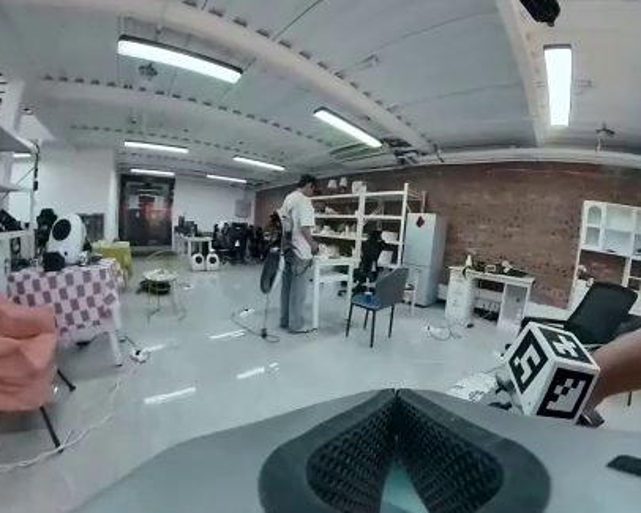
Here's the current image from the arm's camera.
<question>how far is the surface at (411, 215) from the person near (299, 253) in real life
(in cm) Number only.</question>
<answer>418.4</answer>
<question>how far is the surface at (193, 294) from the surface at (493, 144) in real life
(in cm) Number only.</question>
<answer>999.8</answer>
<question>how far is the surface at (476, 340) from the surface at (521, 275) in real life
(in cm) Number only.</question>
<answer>249.2</answer>
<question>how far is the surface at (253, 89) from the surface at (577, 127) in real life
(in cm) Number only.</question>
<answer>817.4</answer>
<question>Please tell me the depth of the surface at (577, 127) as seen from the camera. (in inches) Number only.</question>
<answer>128.3</answer>
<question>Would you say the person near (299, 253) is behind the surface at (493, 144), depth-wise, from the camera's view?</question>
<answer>No</answer>
